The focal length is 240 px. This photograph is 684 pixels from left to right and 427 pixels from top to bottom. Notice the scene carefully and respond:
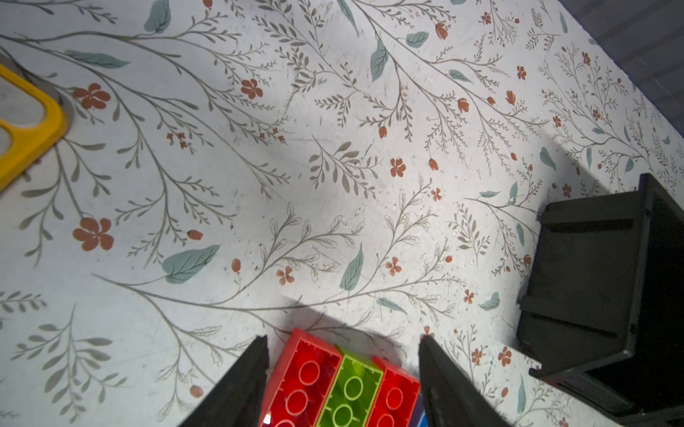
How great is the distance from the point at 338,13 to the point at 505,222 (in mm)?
243

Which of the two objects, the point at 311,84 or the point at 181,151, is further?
the point at 311,84

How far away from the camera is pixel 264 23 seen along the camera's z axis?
181 millimetres

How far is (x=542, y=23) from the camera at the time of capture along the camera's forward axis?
305 mm

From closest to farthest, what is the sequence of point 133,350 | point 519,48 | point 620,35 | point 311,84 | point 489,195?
point 133,350 → point 311,84 → point 489,195 → point 519,48 → point 620,35

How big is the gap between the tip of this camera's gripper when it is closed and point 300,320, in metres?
0.081

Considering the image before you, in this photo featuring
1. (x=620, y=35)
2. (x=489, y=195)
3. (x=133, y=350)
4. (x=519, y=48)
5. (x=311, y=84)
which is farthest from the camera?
(x=620, y=35)

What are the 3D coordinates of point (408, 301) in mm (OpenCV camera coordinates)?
(55, 68, 198)

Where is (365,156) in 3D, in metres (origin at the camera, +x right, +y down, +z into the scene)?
(0.020, -0.044, 0.199)

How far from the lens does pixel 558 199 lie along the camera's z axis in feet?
0.914

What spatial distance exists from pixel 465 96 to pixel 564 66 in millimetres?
189

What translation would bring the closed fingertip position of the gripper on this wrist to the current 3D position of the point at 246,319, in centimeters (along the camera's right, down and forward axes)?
(-6.2, 1.4, 6.1)

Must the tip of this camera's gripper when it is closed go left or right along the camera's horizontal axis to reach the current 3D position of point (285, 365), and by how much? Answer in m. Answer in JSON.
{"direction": "left", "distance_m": 0.033}

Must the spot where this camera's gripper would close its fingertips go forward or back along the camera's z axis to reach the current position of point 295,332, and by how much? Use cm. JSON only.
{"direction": "forward", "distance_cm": 6.1}

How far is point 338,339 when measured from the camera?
175mm

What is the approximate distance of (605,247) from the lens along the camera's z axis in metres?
0.200

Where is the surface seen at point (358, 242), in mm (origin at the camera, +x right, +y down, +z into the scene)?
(14, 22, 189)

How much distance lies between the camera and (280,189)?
0.566 ft

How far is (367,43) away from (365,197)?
0.129m

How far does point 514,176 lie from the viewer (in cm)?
25.8

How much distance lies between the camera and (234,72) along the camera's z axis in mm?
170

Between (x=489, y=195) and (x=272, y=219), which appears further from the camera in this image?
(x=489, y=195)

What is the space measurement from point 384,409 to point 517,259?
0.626 ft

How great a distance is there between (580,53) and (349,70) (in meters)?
0.357

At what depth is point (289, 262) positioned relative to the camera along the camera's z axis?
0.170m

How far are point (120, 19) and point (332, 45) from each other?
14.1cm

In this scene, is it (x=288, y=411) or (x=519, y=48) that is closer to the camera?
(x=288, y=411)
